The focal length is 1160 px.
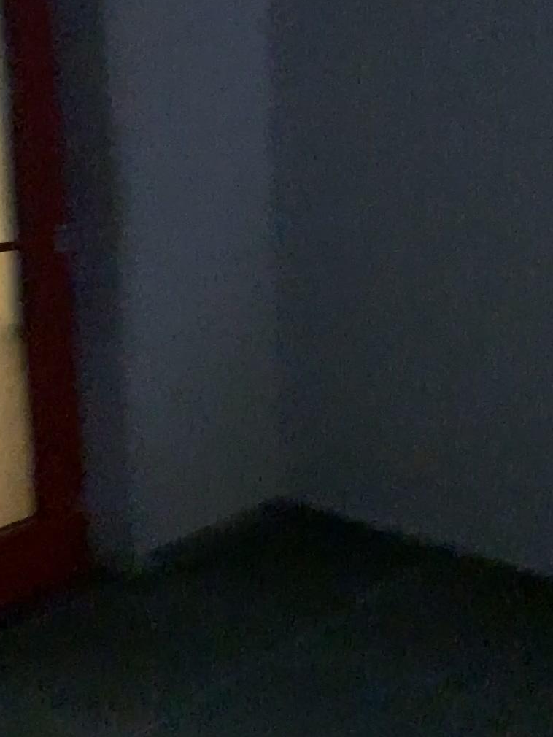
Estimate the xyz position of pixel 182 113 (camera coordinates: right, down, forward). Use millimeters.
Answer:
(-303, -823, 3701)

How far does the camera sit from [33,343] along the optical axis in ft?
11.6

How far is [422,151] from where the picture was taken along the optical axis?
3.56m

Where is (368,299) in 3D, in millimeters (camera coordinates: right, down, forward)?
(296, -225, 3801)

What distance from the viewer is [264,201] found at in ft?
13.1

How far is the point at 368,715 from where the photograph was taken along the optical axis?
2.97m

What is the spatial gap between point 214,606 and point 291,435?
0.80 m

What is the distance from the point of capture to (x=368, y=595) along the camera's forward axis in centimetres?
362

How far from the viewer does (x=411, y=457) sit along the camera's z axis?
382 cm

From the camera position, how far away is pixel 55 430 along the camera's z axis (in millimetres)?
3618

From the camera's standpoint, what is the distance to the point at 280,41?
3831 mm

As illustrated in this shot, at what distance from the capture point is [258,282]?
407 cm

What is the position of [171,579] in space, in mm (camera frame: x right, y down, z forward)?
(-337, 666, 3755)
